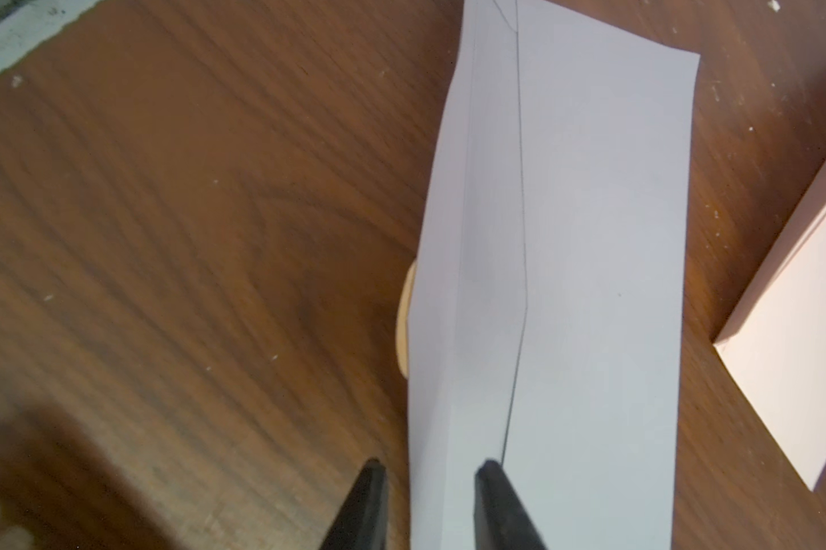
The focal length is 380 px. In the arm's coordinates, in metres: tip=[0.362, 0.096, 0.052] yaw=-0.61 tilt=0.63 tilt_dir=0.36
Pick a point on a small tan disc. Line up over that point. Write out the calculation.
Small tan disc: at (403, 329)
Going straight down, the gripper lands at: (387, 418)
Gap right in the image ≈ 0.006 m
Gap up in the image ≈ 0.027 m
Image right, in the arm's axes = (cos(yaw), sin(yaw)) = (cos(-0.61), sin(-0.61)) = (0.820, -0.573)
Image up, in the arm's axes = (-sin(yaw), cos(yaw)) = (0.573, 0.820)
Move = gap right × image right + gap up × image up = 0.006 × (0.820, -0.573) + 0.027 × (0.573, 0.820) = (0.020, 0.019) m
Target = tip + move = (0.362, 0.096) + (0.020, 0.019) = (0.382, 0.115) m
Length of the move = √(0.020² + 0.019²) = 0.028 m
Lined up before moving (within 0.02 m)? 0.028 ≥ 0.02, so no
